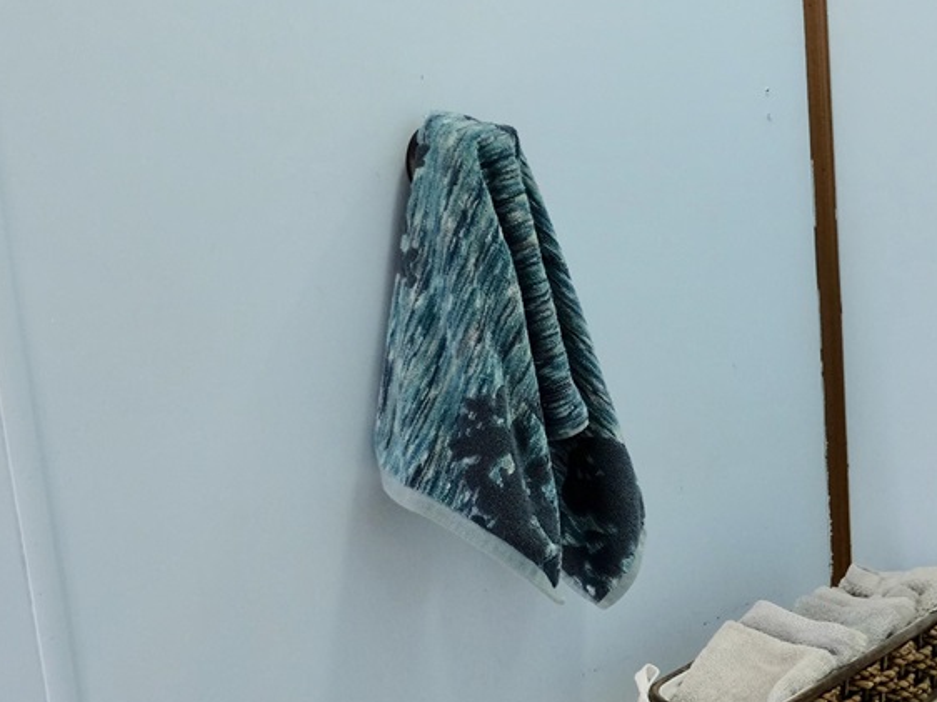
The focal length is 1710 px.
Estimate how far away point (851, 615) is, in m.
1.632
